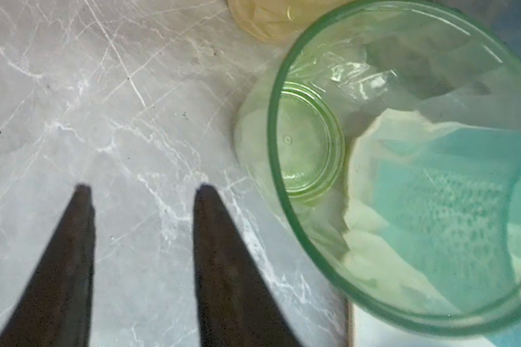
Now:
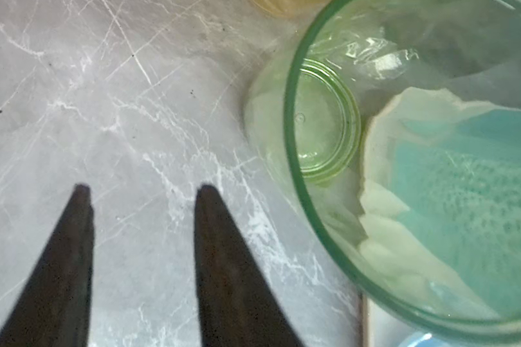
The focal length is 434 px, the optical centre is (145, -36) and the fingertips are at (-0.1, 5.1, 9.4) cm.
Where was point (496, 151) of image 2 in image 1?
[463, 167]
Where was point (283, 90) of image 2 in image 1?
[266, 109]
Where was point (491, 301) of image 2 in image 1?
[457, 301]
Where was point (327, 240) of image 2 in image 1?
[314, 254]
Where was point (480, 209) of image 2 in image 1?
[450, 220]
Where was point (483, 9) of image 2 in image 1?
[445, 35]
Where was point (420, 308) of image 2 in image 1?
[395, 307]
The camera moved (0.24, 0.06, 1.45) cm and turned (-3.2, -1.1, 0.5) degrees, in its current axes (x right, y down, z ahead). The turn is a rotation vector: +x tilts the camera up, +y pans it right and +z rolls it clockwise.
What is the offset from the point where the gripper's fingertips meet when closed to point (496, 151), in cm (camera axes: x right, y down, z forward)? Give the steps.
Match in image 1: (463, 167)
Lens distortion: small
Corrected for the turn = (463, 167) rotated by (3.2, 1.1, -0.5) degrees = (470, 138)
Disparity in x = 470 − 496 = -26 px
Pixels from centre = 470 − 145 = 325 px
Depth = (focal length × move right − pixels from centre × move ahead) ÷ disparity = (434 × 0.24 − 325 × 1.45) ÷ (-26) = (104.16 − 471.25) ÷ (-26) = -367.09 ÷ (-26) = 14.1 cm
Right of the camera ≈ 11.5 cm
Down from the camera ≈ 5.7 cm
From the fingertips = (right, down, depth) − fingertips = (11.5, 5.7, 14.1) − (-0.1, 5.1, 9.4) = (11.6, 0.6, 4.7) cm
Would the fingertips close on that exact spot? no
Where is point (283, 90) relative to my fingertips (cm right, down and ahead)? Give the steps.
Match in image 1: (266, 109)
Lens distortion: small, but non-square pixels can throw off triangulation
Depth ≈ 11.6 cm
Right of the camera ≈ 3.7 cm
Down from the camera ≈ 3.1 cm
From the fingertips = (right, down, depth) − fingertips = (3.7, 3.1, 11.6) − (-0.1, 5.1, 9.4) = (3.8, -2.0, 2.2) cm
Would the fingertips close on that exact spot? no
